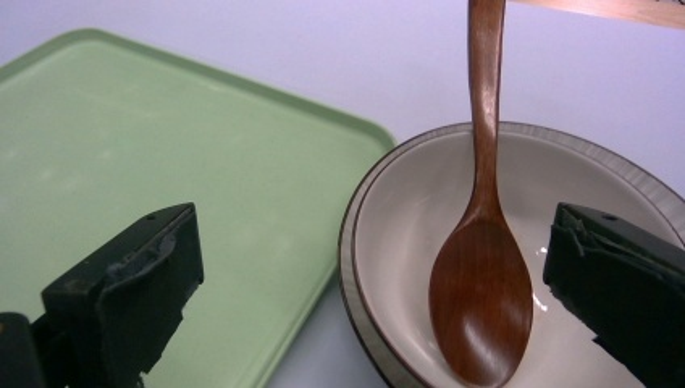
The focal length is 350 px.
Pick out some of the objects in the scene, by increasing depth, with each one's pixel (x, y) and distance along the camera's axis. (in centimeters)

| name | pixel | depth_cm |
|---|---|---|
| brown wooden spoon | [480, 291] | 14.2 |
| beige ceramic bowl | [395, 227] | 16.2 |
| green tray | [100, 131] | 27.9 |

